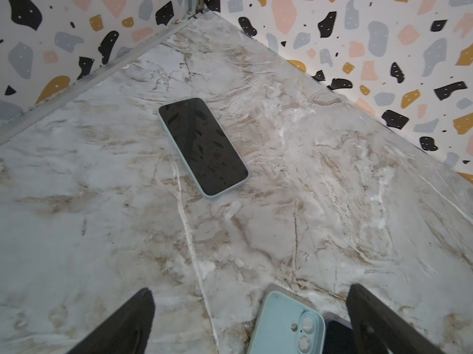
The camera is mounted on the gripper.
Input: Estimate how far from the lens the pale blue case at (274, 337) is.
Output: 8.4 in.
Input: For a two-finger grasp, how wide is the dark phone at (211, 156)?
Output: 2.7 in.
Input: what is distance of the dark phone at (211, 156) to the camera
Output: 10.8 in.
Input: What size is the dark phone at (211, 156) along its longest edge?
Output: 5.8 in.
